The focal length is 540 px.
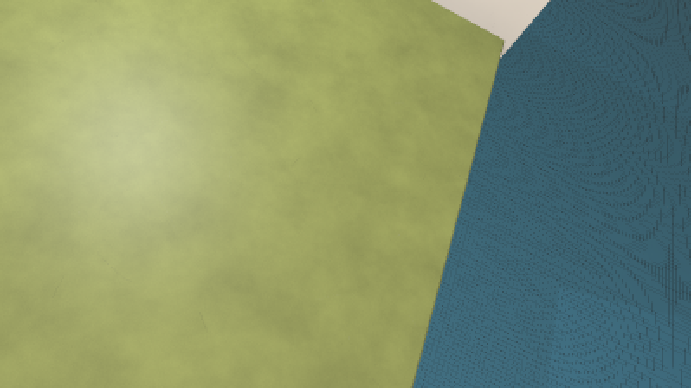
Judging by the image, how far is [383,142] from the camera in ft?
1.761

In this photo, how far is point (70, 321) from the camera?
0.379 meters

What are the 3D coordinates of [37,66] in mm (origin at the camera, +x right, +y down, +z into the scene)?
(-262, -108, 456)

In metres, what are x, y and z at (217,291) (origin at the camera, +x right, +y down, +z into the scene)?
(-0.100, 0.076, 0.420)

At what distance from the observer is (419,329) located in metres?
0.460

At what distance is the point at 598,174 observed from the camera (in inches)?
61.97

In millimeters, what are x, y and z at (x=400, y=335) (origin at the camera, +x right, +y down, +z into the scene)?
(47, 119, 453)

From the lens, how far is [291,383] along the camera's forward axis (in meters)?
0.408

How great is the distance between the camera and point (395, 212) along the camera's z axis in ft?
1.657

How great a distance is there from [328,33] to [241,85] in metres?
0.125

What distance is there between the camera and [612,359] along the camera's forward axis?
1.302 meters

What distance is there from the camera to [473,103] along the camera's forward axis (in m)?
0.602

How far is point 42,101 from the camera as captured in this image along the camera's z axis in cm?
44.4
